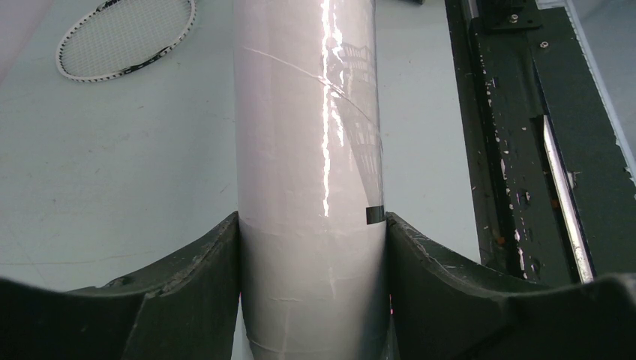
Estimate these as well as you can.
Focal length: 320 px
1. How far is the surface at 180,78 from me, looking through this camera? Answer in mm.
470 millimeters
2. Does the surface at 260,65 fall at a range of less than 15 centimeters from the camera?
Yes
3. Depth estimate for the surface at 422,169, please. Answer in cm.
35.8 centimeters
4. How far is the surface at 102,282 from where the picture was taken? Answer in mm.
351 millimeters
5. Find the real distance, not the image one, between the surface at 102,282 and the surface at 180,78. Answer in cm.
29.0 centimeters
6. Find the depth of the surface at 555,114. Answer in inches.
14.2 inches
